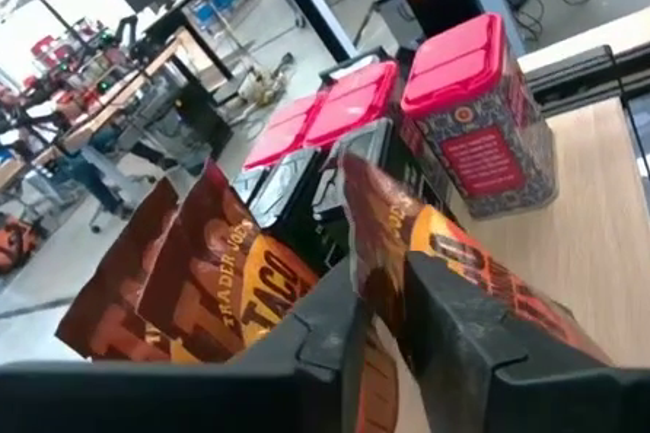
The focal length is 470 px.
Length of the red boxes (longest side)? -> 98 millimeters
In this picture, how far from the camera is the red boxes? -> 205 millimeters
For this image, determine the depth of the orange-brown packet. -> 98 millimeters
